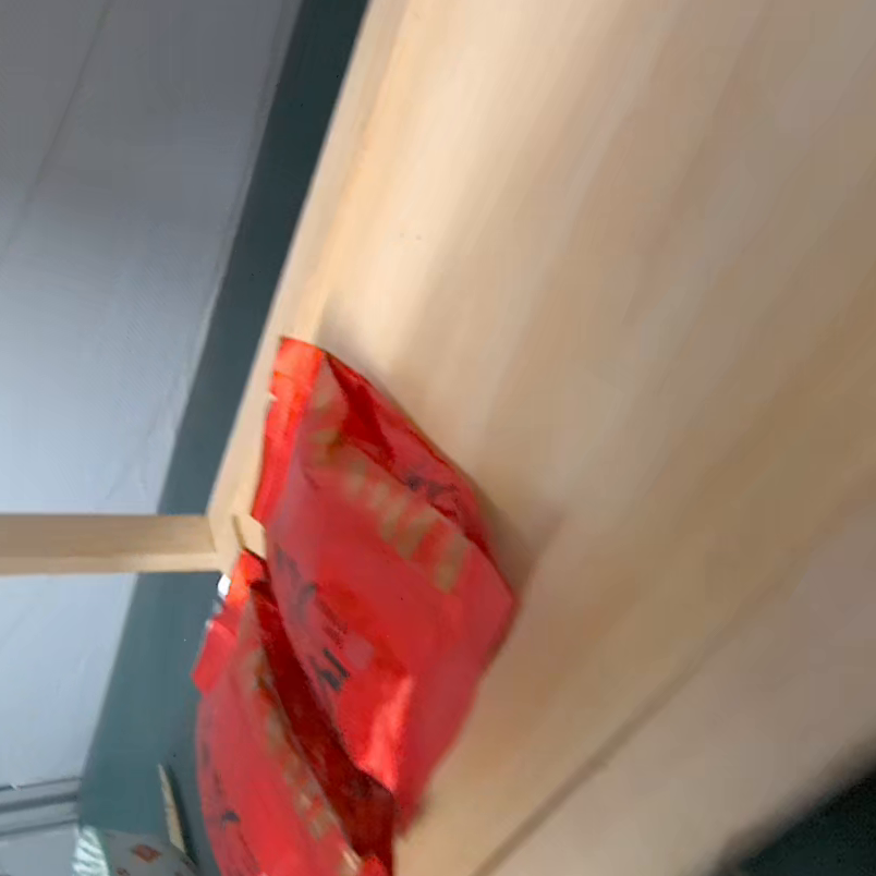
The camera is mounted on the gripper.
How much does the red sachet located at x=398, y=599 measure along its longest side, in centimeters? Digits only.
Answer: 9.9
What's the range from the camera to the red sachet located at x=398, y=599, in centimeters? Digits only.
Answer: 14.2
